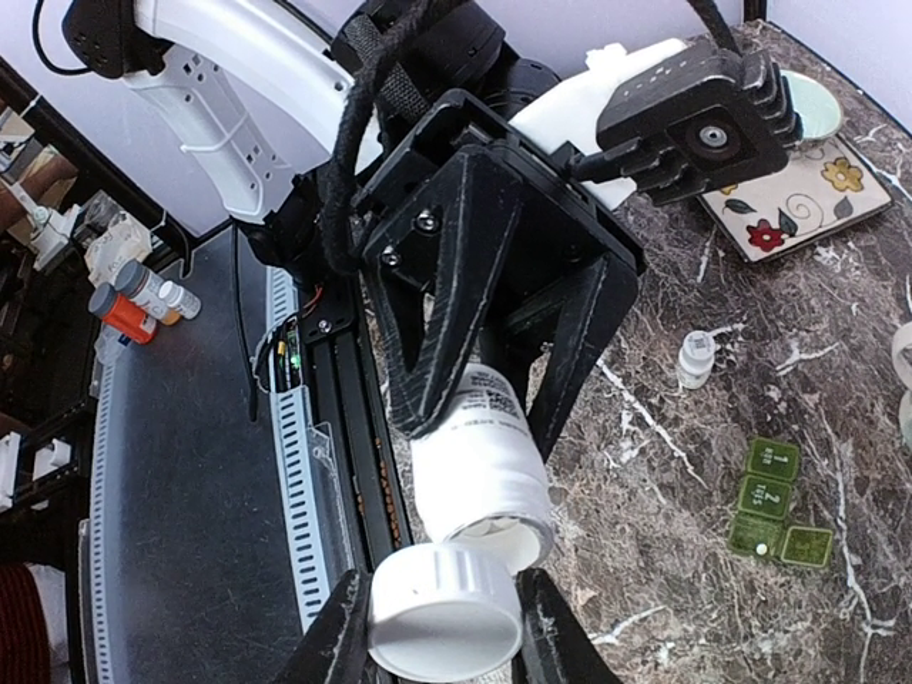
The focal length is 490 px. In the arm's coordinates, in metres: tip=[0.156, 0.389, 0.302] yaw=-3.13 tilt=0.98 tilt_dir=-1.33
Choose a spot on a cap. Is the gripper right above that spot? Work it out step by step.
Cap: at (445, 599)
Going straight down, the gripper lands at: (444, 591)
Offset right in the image: about 0.008 m
Offset up in the image: about -0.001 m
Image right, in the arm's axes = (cos(yaw), sin(yaw)) = (cos(-3.13), sin(-3.13)) = (-1.000, -0.012)
Image up, in the arm's axes = (-sin(yaw), cos(yaw)) = (0.012, -1.000)
Move = offset right * image right + offset up * image up = 0.008 * (-1.000, -0.012) + (-0.001) * (0.012, -1.000) = (-0.008, 0.001) m
Target = tip + move = (0.156, 0.389) + (-0.008, 0.001) = (0.148, 0.390) m
Distance to move = sqrt((-0.008)^2 + 0.001^2) = 0.008 m
Lined up (within 0.02 m)? 0.008 < 0.02, so yes
